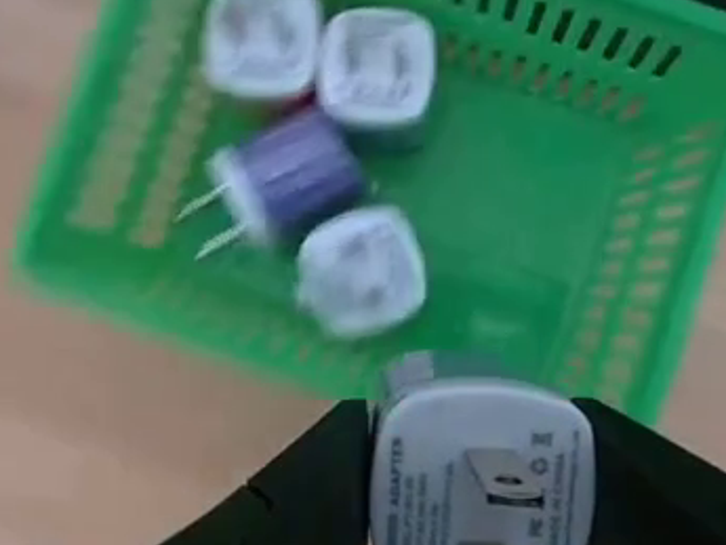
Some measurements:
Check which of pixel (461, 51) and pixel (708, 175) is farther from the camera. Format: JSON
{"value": "pixel (461, 51)"}
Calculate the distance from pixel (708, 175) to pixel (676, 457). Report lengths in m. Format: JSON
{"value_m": 0.097}
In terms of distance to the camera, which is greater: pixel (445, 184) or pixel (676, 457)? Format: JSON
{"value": "pixel (445, 184)"}
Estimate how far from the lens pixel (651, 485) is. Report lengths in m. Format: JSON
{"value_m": 0.072}
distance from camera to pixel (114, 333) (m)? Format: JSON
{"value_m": 0.215}
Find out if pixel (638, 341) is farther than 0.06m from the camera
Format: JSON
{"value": true}
